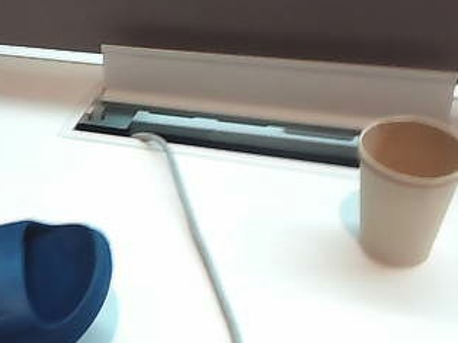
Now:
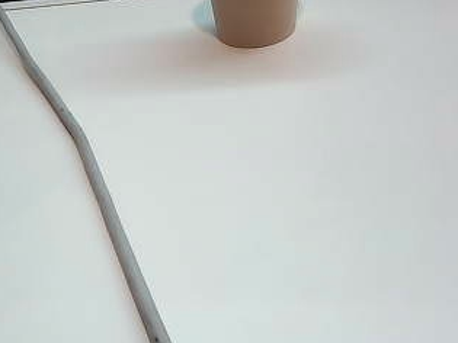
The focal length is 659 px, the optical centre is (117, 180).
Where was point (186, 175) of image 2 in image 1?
out of view
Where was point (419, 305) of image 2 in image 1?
out of view
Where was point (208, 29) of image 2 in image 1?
[352, 231]
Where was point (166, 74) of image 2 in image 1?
[310, 277]
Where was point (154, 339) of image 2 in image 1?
out of view
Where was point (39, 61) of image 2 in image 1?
[204, 228]
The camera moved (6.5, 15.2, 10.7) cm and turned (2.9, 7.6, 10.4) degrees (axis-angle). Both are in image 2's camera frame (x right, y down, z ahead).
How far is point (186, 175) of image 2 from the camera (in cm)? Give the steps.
Same point in image 1: out of view, so can't triangulate
Depth ≈ 34.4 cm
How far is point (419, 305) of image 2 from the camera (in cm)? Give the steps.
Same point in image 1: out of view, so can't triangulate
Depth ≈ 25.5 cm
